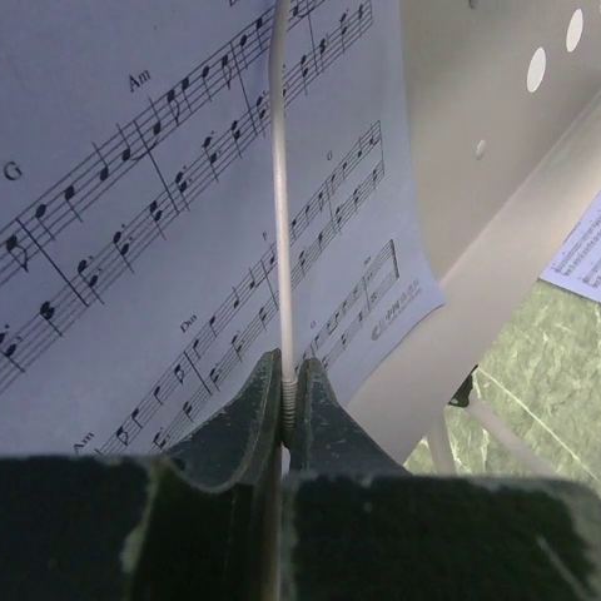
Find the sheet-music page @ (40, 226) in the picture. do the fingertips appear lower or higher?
lower
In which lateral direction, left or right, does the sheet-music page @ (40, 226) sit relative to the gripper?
left
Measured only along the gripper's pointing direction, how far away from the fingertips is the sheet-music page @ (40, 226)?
9 mm
